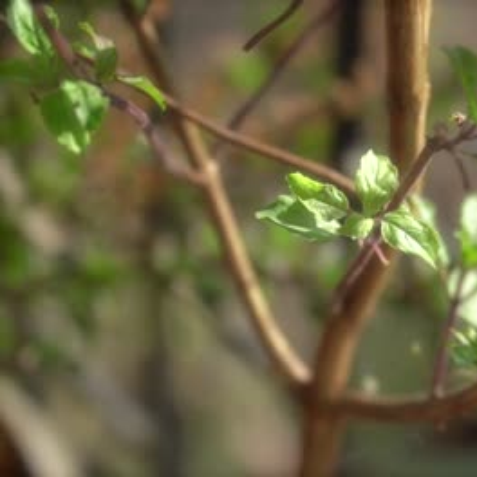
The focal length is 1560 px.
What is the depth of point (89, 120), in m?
0.41
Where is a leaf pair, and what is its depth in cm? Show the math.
Position in the image: (344, 221)
Endpoints: (257, 212), (436, 230)
Size in pixels = √((436 - 257)² + (230 - 212)²) = 180 px
Physical size ≈ 4.7 cm
Depth = focal length · physical size / size in pixels = 1560 · 4.7 / 180 = 40.7 cm
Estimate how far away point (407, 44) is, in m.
0.44
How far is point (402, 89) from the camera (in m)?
0.46
